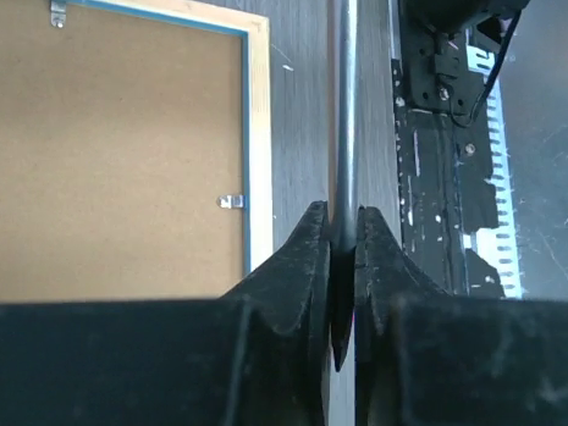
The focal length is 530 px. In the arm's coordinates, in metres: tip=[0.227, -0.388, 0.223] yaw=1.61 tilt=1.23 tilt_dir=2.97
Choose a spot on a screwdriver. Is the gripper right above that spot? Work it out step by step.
Screwdriver: at (347, 73)
Going straight down, the gripper lands at: (176, 266)
Offset right in the image ≈ -0.025 m (measured in the arm's xy plane; from this camera angle, the point appears right of the landing spot)
Offset up in the image ≈ 0.018 m
Image right, in the arm's axes = (cos(yaw), sin(yaw)) = (cos(1.61), sin(1.61)) = (-0.039, 0.999)
Image up, in the arm's axes = (-sin(yaw), cos(yaw)) = (-0.999, -0.039)
Move = offset right × image right + offset up × image up = -0.025 × (-0.039, 0.999) + 0.018 × (-0.999, -0.039) = (-0.017, -0.026) m
Target = tip + move = (0.227, -0.388) + (-0.017, -0.026) = (0.210, -0.414) m
Distance to move = √((-0.017)² + (-0.026)²) = 0.031 m
Lined up (within 0.02 m)? 0.031 ≥ 0.02, so no
